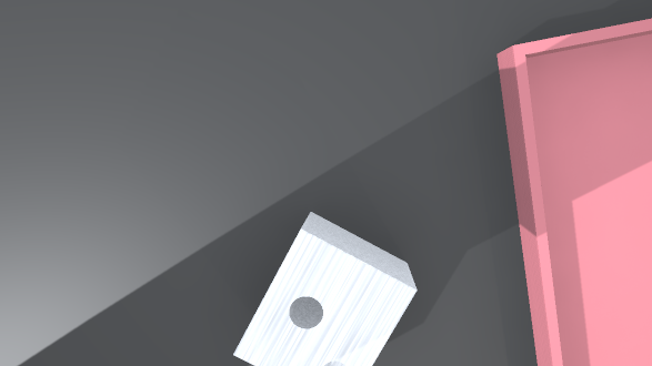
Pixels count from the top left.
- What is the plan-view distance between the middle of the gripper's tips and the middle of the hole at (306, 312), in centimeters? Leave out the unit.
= 3
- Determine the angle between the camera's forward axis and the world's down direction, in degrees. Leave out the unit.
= 7
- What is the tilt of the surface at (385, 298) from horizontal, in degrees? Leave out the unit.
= 0
